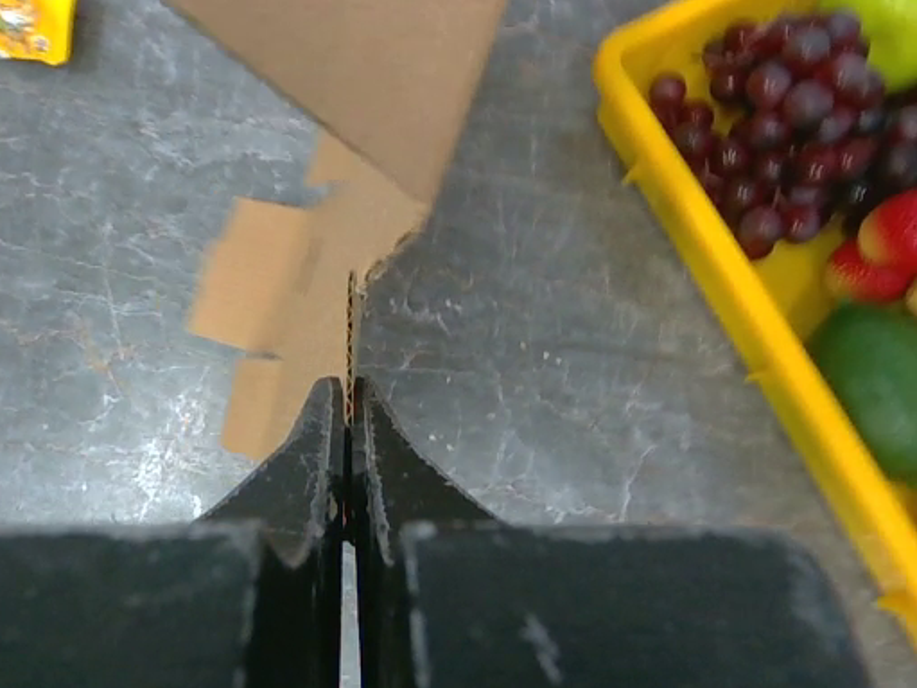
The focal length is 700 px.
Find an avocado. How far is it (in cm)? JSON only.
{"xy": [873, 352], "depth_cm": 32.3}
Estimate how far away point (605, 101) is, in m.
0.394
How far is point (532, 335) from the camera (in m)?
0.390
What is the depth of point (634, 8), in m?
0.424
